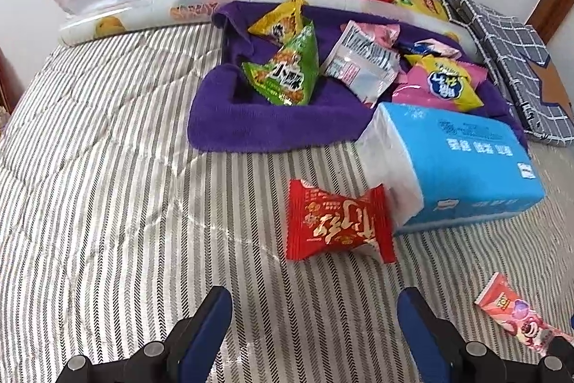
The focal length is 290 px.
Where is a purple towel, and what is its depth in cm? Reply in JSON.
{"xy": [245, 121], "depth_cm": 19.1}
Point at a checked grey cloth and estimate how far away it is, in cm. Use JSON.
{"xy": [517, 59], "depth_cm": 37.9}
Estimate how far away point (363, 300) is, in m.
0.181
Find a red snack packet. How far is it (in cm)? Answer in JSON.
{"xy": [339, 222], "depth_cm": 17.9}
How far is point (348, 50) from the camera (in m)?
0.238
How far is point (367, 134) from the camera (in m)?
0.217
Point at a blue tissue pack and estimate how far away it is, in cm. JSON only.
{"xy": [465, 168], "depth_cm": 17.6}
